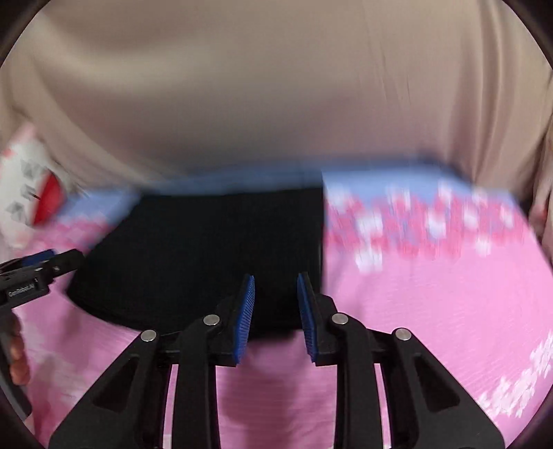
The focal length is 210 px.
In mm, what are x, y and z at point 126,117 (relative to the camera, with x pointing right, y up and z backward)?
(-218, 156, -225)

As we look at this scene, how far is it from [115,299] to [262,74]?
29.4 cm

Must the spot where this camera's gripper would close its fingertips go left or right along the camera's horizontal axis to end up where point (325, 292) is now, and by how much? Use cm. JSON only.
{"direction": "right", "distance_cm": 4.5}

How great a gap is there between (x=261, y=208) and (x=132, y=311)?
0.185 meters

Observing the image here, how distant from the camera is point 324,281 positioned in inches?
7.65

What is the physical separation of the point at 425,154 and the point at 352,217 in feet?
0.629

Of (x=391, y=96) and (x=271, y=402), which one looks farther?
(x=391, y=96)

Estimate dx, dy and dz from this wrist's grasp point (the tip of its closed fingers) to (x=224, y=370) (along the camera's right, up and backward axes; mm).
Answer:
(-42, -80, -8)

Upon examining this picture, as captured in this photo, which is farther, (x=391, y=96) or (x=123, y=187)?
(x=123, y=187)

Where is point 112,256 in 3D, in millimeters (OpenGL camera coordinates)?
(-217, -43, -221)

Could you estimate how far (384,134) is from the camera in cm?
24.6

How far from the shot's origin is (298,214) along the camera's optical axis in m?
0.230

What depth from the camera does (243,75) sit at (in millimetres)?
185

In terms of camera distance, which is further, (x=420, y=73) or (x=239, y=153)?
(x=239, y=153)

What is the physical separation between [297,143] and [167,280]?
0.763 feet

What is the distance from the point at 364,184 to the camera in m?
0.294

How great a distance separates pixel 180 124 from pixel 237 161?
0.354 ft

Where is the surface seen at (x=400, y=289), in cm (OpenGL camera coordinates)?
(12.0, -6.3, -17.4)

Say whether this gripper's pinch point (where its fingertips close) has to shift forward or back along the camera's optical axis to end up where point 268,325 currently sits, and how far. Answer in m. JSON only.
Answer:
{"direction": "forward", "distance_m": 0.025}

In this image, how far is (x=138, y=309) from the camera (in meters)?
0.171

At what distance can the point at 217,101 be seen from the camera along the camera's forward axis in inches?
8.32

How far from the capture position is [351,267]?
0.202 metres

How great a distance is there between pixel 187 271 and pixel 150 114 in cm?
21.2

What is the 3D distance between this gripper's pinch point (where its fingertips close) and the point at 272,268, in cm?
6.0

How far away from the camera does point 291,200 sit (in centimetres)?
24.5

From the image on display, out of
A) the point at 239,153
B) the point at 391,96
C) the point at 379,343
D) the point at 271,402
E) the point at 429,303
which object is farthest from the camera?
the point at 239,153

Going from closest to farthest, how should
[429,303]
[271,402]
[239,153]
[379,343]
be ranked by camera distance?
1. [379,343]
2. [271,402]
3. [429,303]
4. [239,153]
